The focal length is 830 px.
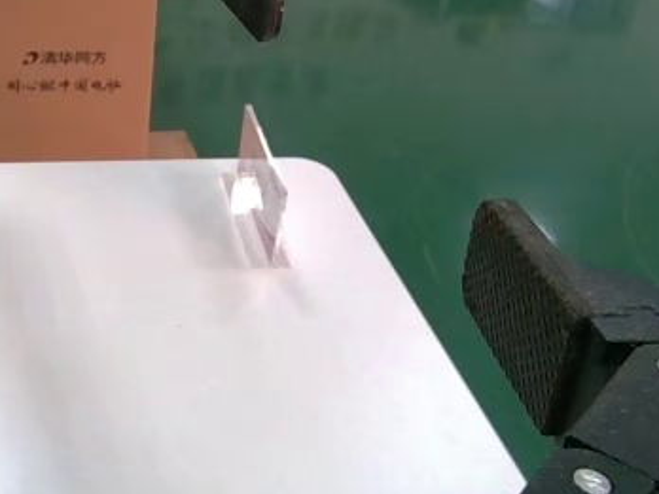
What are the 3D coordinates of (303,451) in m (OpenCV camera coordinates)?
(-0.024, 0.166, 0.697)

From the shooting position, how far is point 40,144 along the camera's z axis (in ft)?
6.21

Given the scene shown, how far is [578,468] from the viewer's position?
3.62 inches

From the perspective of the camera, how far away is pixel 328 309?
83.7 cm

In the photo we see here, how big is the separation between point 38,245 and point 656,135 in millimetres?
2607

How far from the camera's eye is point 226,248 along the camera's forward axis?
896 mm

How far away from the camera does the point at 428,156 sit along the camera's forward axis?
279.3 centimetres

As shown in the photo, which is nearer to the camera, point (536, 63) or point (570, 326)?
point (570, 326)

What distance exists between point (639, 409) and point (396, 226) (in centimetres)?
236.9

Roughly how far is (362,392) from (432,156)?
6.897ft

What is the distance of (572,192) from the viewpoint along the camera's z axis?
2.71 meters

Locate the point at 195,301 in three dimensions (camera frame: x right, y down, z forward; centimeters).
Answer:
(-13.5, 5.5, 82.4)

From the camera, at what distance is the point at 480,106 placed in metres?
3.10

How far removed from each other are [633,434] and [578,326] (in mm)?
27

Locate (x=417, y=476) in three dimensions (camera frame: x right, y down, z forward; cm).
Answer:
(6.4, 18.0, 69.6)

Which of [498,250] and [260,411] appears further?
[260,411]

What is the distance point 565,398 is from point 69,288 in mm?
751

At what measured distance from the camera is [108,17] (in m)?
1.75

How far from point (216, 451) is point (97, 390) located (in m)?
0.12

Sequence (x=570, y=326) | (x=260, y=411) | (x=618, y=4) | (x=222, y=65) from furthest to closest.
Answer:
(x=618, y=4)
(x=222, y=65)
(x=260, y=411)
(x=570, y=326)

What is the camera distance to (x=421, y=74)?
10.740 ft

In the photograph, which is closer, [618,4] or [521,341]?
[521,341]

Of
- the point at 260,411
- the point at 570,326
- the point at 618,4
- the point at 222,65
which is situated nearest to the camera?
the point at 570,326
